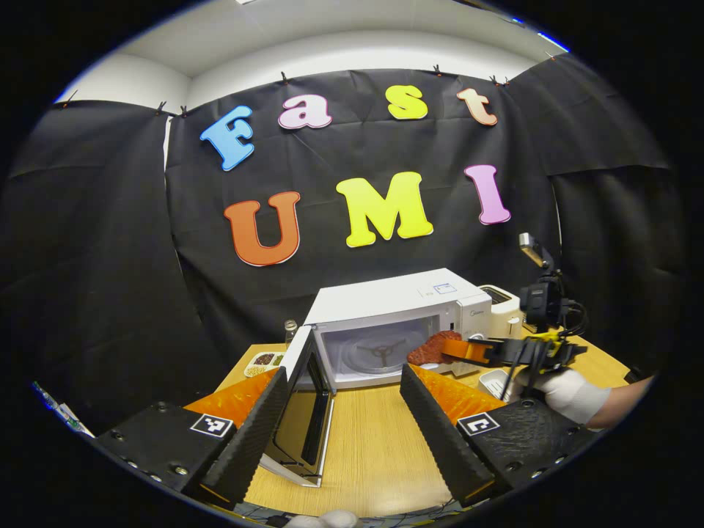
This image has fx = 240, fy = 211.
[request] Let me know the depth of the spot at (185, 145). Answer in millimetres.
[reply] 713 mm
[request] Tell me the distance from the camera to the spot at (469, 156). Answer in millimetres.
[reply] 826 mm
[request] What's the camera's distance to the spot at (240, 303) in millimetres?
[reply] 824 mm
[request] What's farther from the viewpoint: the spot at (351, 96) or the spot at (188, 413)?
[reply] the spot at (351, 96)
[request] The spot at (467, 325) — depth in millimetres?
[reply] 423 mm
[request] How far into the scene is the spot at (285, 199), counting from the camera in millimetres?
[reply] 813 mm
[request] I'm wondering how far the spot at (467, 325) is from the spot at (469, 156). Answer in millimetres.
[reply] 831 mm
